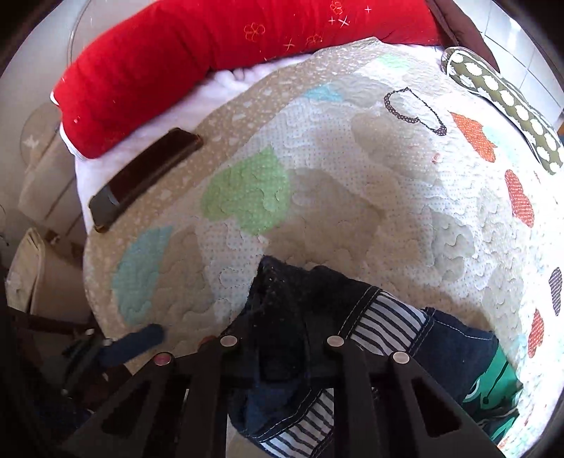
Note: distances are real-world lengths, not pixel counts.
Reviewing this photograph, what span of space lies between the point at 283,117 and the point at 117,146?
24.9 cm

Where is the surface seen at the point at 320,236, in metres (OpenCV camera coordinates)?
(0.031, -0.003, 0.161)

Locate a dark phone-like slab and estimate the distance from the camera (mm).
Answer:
(145,176), 193 mm

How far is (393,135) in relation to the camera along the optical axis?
19.3 cm

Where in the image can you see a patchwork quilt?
(317, 169)

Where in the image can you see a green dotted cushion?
[504, 102]

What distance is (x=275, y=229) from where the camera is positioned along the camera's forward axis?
166 mm

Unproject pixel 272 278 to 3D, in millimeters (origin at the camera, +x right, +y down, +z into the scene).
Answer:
(-3, 20, 117)

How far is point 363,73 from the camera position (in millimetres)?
249

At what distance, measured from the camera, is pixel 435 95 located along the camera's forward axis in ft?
0.744

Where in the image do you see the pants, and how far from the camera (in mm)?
(282, 331), 104 mm

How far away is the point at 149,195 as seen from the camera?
0.188m

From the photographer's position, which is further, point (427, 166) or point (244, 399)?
point (427, 166)

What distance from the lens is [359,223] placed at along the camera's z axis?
162 mm

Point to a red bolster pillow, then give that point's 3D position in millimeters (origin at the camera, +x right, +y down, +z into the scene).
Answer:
[212,60], at (-97, -263, 221)

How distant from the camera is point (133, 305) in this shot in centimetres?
15.0

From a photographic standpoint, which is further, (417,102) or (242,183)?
(417,102)

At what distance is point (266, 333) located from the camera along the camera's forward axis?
104mm

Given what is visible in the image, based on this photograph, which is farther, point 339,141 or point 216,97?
point 216,97

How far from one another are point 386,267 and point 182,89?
34.4cm

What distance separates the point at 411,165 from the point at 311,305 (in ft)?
0.567

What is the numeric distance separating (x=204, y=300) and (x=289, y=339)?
78 mm
